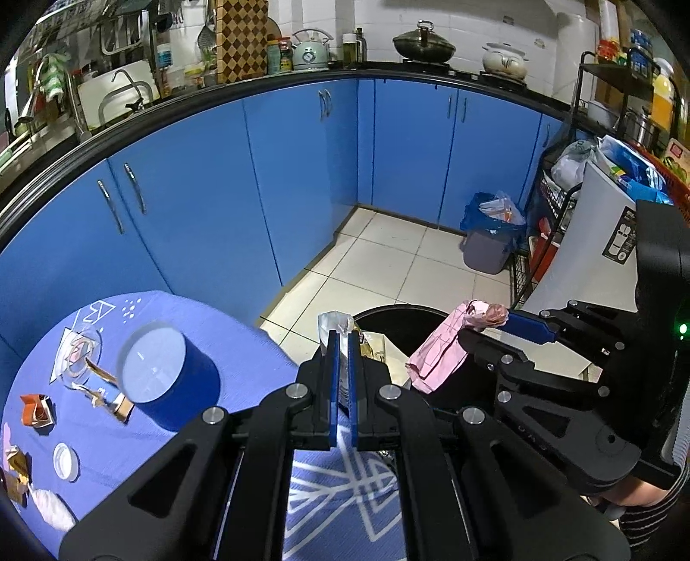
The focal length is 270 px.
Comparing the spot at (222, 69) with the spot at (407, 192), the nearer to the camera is the spot at (222, 69).
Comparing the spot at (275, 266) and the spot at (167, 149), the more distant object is the spot at (275, 266).
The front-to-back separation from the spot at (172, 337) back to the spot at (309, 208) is 33.0 inches.
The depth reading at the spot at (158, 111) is 13.6 inches.
